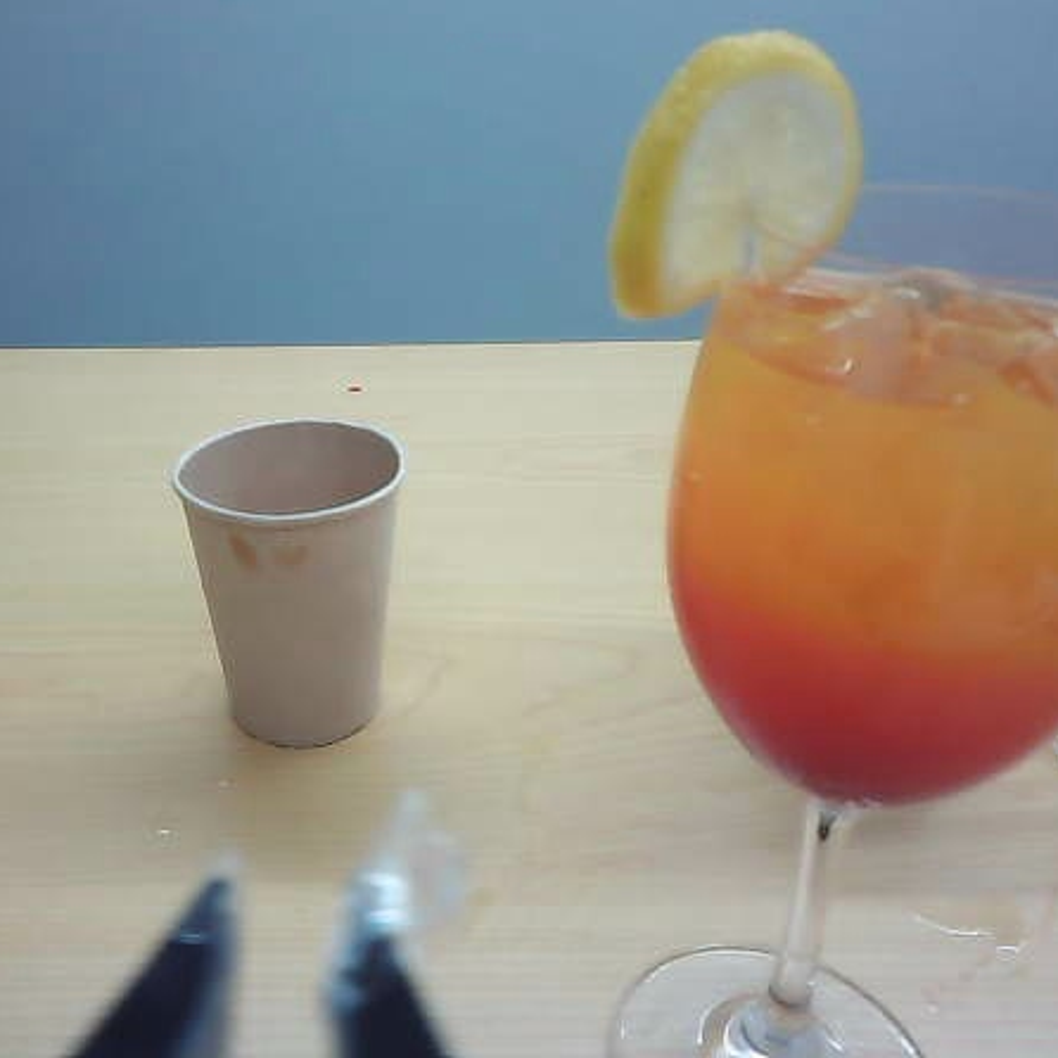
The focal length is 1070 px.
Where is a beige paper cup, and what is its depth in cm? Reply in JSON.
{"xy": [295, 572], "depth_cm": 32.4}
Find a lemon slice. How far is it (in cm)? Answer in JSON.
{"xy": [738, 169], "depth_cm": 16.9}
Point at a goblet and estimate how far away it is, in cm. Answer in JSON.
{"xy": [904, 608], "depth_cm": 15.6}
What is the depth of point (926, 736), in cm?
16.7
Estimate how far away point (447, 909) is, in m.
0.302
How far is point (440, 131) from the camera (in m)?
0.672
